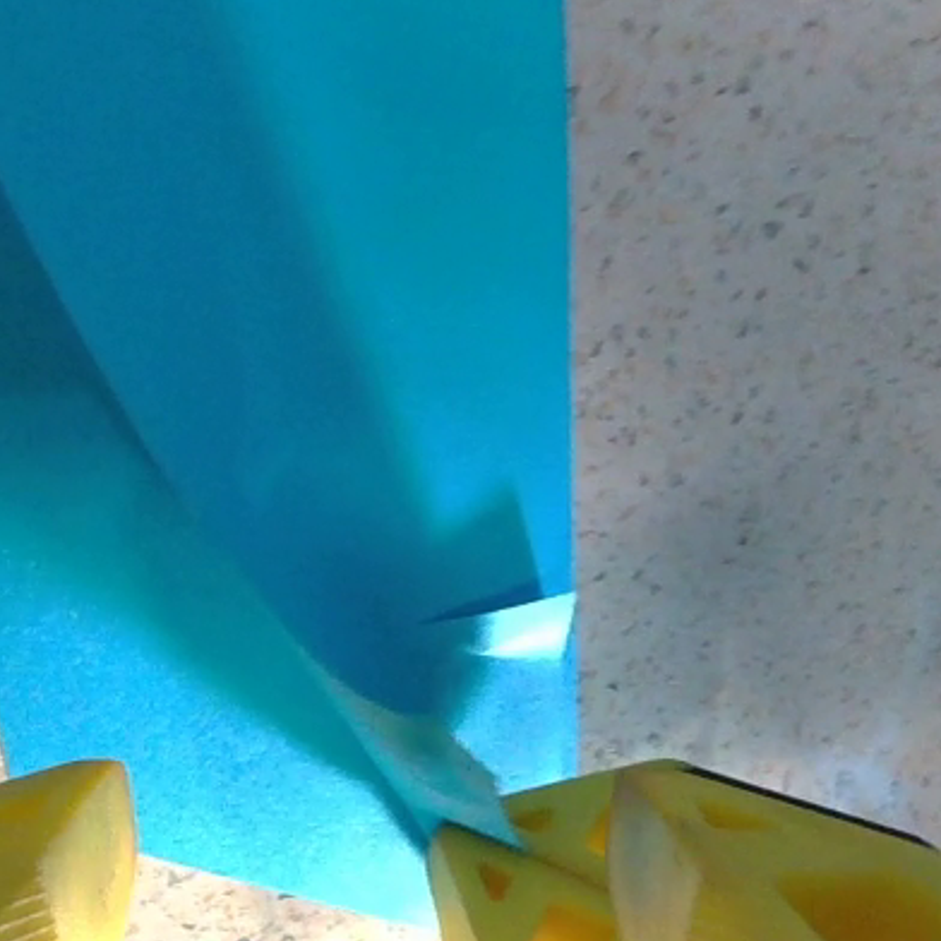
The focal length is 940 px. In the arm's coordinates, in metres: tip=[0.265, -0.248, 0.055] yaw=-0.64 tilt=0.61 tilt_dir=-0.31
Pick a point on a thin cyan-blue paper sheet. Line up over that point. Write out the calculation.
Thin cyan-blue paper sheet: pixel (207, 166)
Where the gripper would land: (197, 648)
Gap right in the picture ≈ 0.004 m
Gap up in the picture ≈ 0.063 m
Picture right, in the arm's axes = (cos(yaw), sin(yaw)) = (cos(-0.64), sin(-0.64)) = (0.802, -0.597)
Picture up, in the arm's axes = (-sin(yaw), cos(yaw)) = (0.597, 0.802)
Move = gap right · picture right + gap up · picture up = 0.004 · (0.802, -0.597) + 0.063 · (0.597, 0.802) = (0.041, 0.048) m
Target = tip + move = (0.265, -0.248) + (0.041, 0.048) = (0.306, -0.200) m
Distance to move = √(0.041² + 0.048²) = 0.063 m
Lined up before the move (within 0.02 m)? 0.063 ≥ 0.02, so no
